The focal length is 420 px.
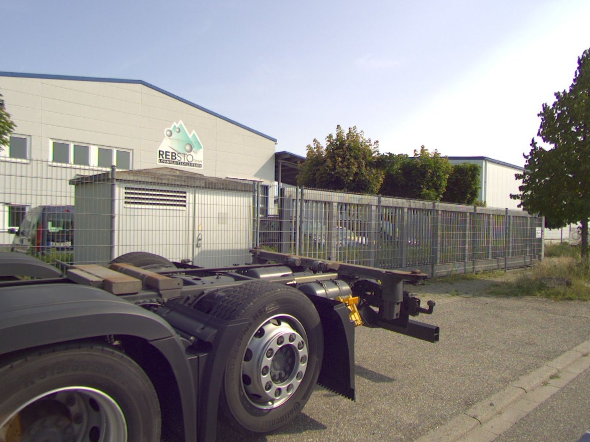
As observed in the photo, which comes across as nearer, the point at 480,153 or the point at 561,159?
the point at 561,159

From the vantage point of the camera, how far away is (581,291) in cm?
948

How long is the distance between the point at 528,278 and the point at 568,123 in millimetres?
4020

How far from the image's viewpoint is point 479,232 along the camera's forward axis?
13.7 meters

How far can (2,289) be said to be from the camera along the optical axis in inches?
112

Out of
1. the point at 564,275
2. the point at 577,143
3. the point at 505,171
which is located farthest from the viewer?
the point at 505,171

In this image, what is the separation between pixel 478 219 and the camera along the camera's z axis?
13129 mm

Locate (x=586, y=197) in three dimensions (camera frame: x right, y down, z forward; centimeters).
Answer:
(712, -55, 1074)

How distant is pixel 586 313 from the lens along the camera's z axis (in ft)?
25.4

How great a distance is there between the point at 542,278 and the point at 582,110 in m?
4.27

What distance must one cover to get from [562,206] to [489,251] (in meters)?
3.21

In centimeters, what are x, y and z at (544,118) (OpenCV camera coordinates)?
(660, -261, 1160)

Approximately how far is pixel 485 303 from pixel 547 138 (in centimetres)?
581

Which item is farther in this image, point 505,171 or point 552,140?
point 505,171

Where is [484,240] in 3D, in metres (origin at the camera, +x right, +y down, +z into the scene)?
(6.09, 0.62, 13.93)

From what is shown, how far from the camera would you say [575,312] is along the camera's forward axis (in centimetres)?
780

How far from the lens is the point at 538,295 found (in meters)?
9.31

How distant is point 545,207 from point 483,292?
13.1 ft

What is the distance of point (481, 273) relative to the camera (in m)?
13.0

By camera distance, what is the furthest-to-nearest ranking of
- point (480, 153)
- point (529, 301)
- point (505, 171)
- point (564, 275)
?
point (505, 171), point (480, 153), point (564, 275), point (529, 301)

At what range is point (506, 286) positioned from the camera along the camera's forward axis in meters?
9.93

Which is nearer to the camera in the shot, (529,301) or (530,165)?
(529,301)

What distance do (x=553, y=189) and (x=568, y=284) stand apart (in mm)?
2959
